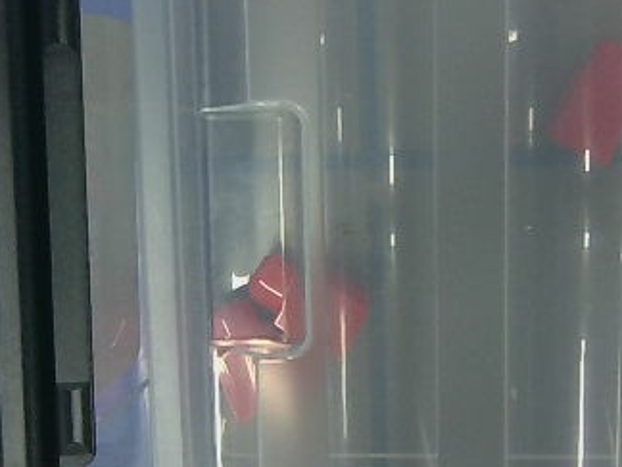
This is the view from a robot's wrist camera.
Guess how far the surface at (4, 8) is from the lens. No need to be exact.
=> 11 inches
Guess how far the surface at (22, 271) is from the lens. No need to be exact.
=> 12 inches
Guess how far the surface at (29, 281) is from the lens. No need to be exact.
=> 12 inches
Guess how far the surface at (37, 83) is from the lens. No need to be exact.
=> 11 inches
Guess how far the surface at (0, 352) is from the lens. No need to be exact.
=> 12 inches
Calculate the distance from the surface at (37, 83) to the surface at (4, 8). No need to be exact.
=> 1 inch
